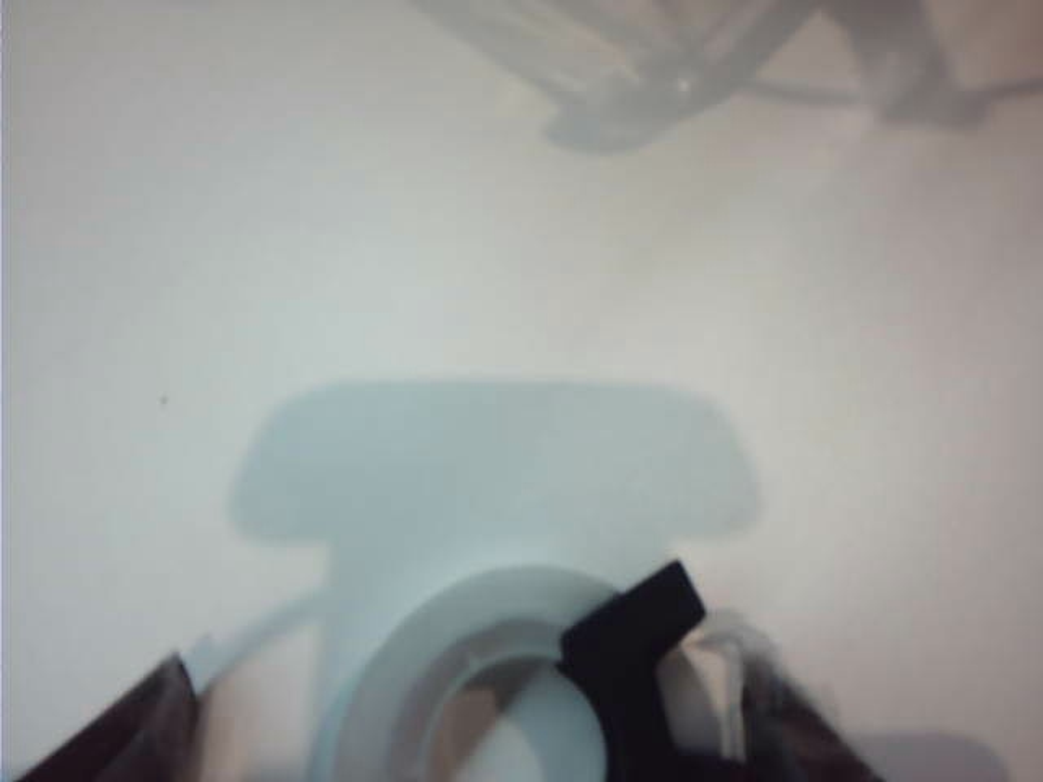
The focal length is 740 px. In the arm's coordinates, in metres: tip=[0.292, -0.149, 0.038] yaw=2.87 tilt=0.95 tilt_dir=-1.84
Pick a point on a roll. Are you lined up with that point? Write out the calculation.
Roll: at (491, 686)
Spot straight below the gripper: (466, 693)
Error right in the picture ≈ 0.003 m
Error up in the picture ≈ 0.002 m
Picture right, in the arm's axes = (cos(yaw), sin(yaw)) = (cos(2.87), sin(2.87)) = (-0.963, 0.268)
Picture up, in the arm's axes = (-sin(yaw), cos(yaw)) = (-0.268, -0.963)
Move = error right × picture right + error up × picture up = 0.003 × (-0.963, 0.268) + 0.002 × (-0.268, -0.963) = (-0.003, -0.001) m
Target = tip + move = (0.292, -0.149) + (-0.003, -0.001) = (0.289, -0.150) m
Length of the move = √((-0.003)² + (-0.001)²) = 0.003 m
Lined up (within 0.02 m)? 0.003 < 0.02, so yes
